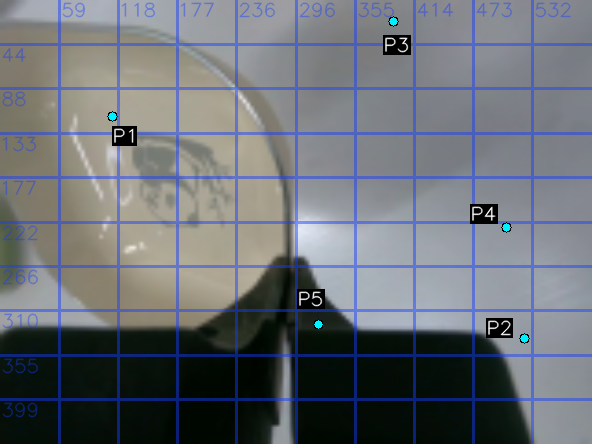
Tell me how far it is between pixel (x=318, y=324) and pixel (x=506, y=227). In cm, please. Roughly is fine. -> ~25 cm
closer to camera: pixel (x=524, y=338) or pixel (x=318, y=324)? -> pixel (x=318, y=324)
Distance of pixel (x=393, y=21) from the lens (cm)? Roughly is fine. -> ~27 cm
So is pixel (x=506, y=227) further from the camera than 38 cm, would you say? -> no
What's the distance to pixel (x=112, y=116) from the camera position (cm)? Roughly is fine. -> ~19 cm
